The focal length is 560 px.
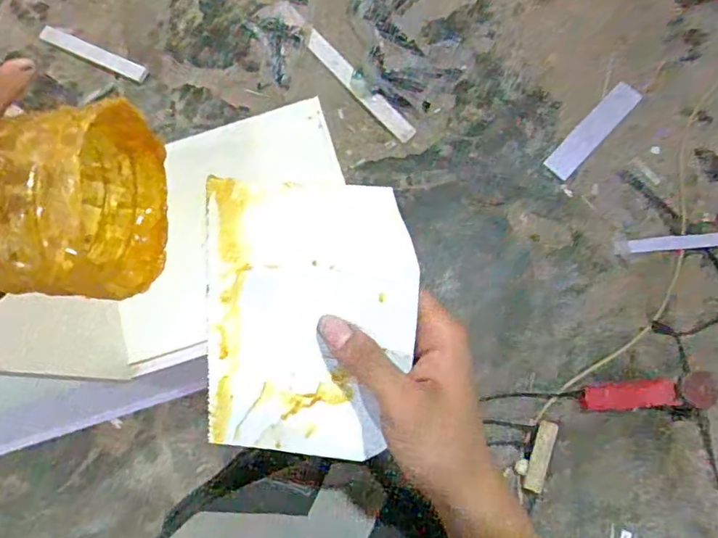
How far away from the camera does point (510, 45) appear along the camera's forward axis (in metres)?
1.671

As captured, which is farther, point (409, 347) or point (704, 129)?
point (704, 129)

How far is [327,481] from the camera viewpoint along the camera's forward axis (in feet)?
1.292

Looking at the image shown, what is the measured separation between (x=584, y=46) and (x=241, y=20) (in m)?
1.017

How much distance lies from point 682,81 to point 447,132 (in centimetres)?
66.9

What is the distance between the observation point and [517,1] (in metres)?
1.668

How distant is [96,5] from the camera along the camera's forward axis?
1.674 m

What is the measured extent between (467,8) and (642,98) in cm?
56.9

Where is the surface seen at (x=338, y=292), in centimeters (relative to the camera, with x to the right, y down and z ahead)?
(-1.1, 1.3, 30.0)

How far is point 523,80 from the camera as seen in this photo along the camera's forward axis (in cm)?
163.5

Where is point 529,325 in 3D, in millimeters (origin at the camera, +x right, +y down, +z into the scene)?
(434, 145, 1424)

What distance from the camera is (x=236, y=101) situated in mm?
1604

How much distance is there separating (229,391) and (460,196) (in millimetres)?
1254

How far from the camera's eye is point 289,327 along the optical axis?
0.309 metres

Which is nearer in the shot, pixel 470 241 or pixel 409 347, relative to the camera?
pixel 409 347

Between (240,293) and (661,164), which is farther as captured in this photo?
(661,164)

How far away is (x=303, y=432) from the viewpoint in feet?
1.059

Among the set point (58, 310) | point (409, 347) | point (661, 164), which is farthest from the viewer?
point (661, 164)

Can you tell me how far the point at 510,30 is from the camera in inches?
65.92

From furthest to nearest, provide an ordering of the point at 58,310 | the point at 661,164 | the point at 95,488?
the point at 661,164 > the point at 95,488 > the point at 58,310

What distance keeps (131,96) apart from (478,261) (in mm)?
1072

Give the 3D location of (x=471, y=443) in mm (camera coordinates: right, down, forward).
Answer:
(58, 90, 287)

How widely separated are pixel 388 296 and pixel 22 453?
1406mm
